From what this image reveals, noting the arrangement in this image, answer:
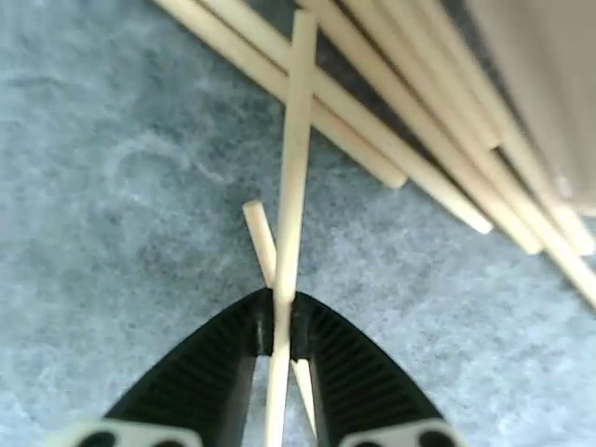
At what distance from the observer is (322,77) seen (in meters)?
0.105

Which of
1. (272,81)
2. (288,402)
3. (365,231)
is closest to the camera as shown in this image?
(272,81)

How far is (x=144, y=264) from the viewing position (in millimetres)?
128

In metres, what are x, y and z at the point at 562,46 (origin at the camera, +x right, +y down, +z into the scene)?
(0.054, -0.038, 0.089)

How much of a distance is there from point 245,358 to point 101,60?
8.2cm

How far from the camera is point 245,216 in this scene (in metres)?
0.122

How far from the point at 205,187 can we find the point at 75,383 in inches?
3.42

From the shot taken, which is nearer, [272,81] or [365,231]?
[272,81]

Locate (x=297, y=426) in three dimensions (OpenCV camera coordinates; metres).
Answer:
(-0.004, 0.073, 0.152)

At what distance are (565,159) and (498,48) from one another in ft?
0.107

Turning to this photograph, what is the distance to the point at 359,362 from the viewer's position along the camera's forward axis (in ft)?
0.313

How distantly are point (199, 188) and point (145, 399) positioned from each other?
0.058 meters

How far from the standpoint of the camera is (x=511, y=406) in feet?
0.483

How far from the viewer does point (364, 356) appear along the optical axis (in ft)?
0.320

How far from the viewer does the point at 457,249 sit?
126mm

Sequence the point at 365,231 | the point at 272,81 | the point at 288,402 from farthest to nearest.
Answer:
the point at 288,402 > the point at 365,231 > the point at 272,81

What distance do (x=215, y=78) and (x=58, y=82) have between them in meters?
0.041

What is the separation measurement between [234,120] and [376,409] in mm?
77

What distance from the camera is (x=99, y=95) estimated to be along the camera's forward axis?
0.109m

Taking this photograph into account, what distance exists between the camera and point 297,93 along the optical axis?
104 mm

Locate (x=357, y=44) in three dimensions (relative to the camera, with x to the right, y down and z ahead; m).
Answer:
(0.011, -0.043, 0.100)

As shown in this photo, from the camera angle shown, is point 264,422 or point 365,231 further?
point 264,422
